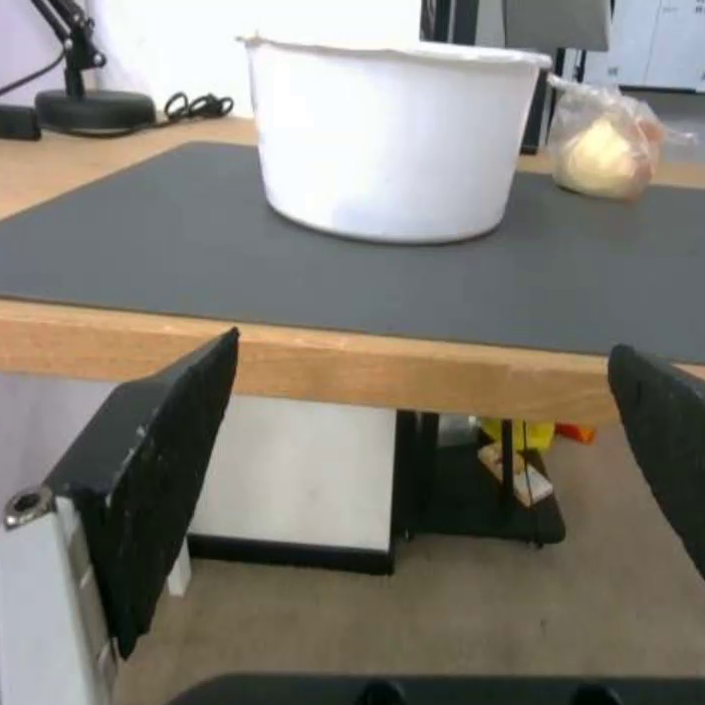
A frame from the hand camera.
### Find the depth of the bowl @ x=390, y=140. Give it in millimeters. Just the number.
293

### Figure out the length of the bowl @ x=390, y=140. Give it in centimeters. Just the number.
18.3

